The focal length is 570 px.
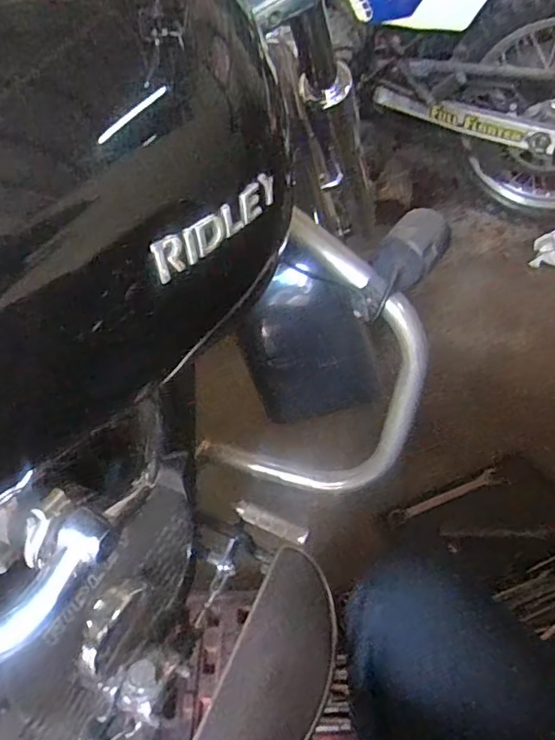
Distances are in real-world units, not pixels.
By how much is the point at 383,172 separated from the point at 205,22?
182.9 centimetres

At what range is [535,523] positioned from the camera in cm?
97.7

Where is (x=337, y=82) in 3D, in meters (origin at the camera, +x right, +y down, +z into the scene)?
(0.075, -0.352, 0.717)

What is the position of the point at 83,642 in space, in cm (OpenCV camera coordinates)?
(-17.2, 24.3, 49.9)

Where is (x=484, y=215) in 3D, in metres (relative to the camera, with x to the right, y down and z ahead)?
(0.648, -0.480, 1.768)

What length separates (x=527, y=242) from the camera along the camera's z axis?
180.2cm

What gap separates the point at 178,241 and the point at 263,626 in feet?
1.789

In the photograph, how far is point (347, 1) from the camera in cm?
150.6

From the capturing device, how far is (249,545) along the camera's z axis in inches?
28.01

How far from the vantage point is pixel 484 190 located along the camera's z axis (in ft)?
5.631

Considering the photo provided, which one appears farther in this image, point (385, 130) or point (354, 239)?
point (385, 130)

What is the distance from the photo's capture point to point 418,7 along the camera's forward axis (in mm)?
1427

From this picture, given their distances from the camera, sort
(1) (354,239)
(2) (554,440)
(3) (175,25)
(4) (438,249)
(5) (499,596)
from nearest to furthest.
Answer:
1. (3) (175,25)
2. (4) (438,249)
3. (5) (499,596)
4. (1) (354,239)
5. (2) (554,440)

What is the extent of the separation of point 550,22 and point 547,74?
0.105 meters

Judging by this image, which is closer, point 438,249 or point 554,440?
point 438,249

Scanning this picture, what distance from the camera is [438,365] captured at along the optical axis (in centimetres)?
128.6

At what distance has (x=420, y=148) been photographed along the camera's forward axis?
5.879ft

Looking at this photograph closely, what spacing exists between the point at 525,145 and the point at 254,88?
143.7cm

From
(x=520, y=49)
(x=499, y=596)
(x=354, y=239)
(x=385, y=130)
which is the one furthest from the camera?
(x=385, y=130)

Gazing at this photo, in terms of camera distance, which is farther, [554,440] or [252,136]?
[554,440]

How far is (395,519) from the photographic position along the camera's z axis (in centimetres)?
99.2

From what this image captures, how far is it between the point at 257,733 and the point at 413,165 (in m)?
1.726

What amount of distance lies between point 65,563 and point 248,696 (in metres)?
0.402
